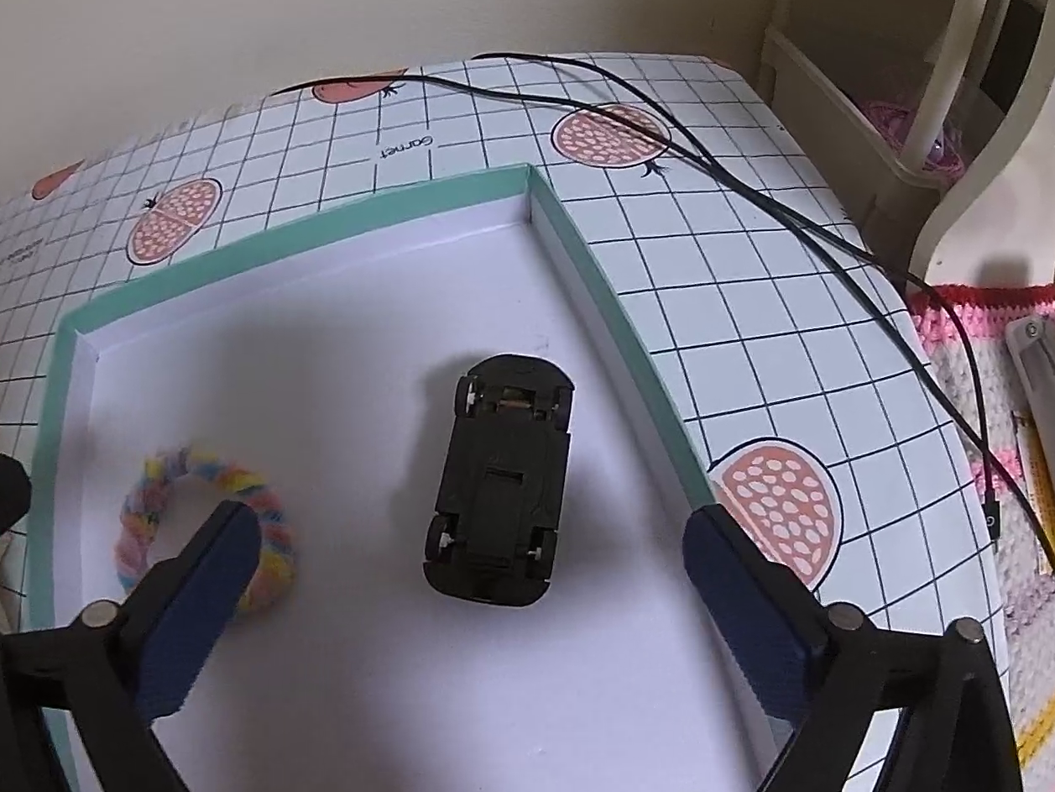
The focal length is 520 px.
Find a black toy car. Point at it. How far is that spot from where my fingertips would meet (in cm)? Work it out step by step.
Where the fingertips would meet: at (471, 497), depth ≈ 12.9 cm
Black toy car: at (502, 484), depth ≈ 13.7 cm
Ahead = object depth − fingertip depth = 13.7 − 12.9 = 0.8 cm
Right of the fingertips ≈ 0.8 cm
Down from the fingertips ≈ -0.1 cm
Distance = √(ahead² + right² + down²) = √(0.8² + 0.8² + (-0.1)²) = 1.1 cm
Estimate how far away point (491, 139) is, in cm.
26.6
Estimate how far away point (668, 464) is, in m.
0.15
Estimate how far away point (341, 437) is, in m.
0.18
